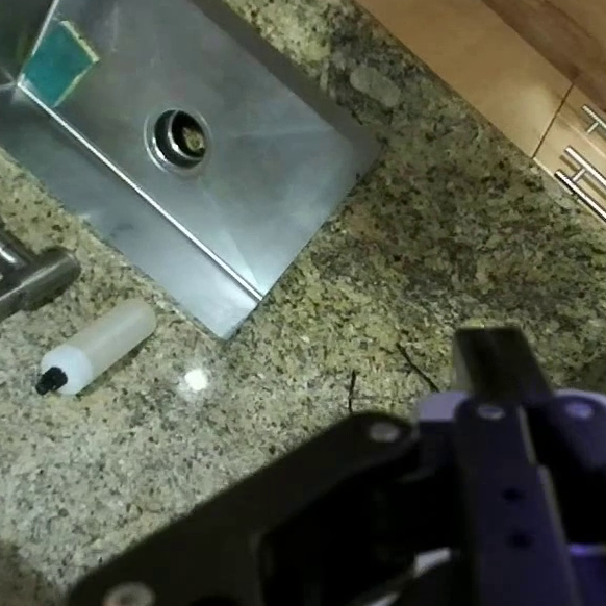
Q: Please work out how wide the green sponge located at x=64, y=57 is. Measure in cm.
A: about 7.6 centimeters
Q: The green sponge located at x=64, y=57 to the handle located at x=567, y=180, how far (cm)?
A: about 74.7 centimeters
Q: Depth to the handle located at x=567, y=180, please. Measure in cm.
A: about 90.0 centimeters
